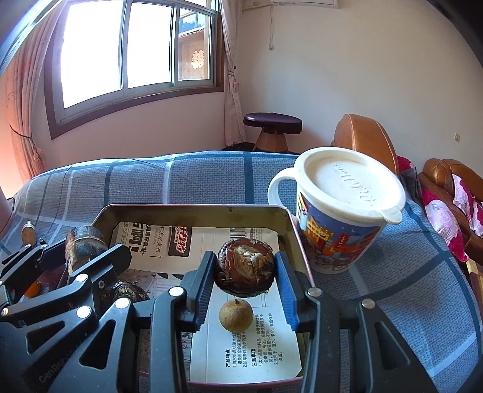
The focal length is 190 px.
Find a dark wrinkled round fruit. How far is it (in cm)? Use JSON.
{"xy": [245, 266], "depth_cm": 10.3}
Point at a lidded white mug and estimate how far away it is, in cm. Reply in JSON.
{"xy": [344, 212], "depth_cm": 10.4}
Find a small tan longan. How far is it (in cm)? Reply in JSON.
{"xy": [235, 314], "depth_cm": 11.4}
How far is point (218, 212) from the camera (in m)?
0.182
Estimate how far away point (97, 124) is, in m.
0.842
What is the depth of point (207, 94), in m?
1.682
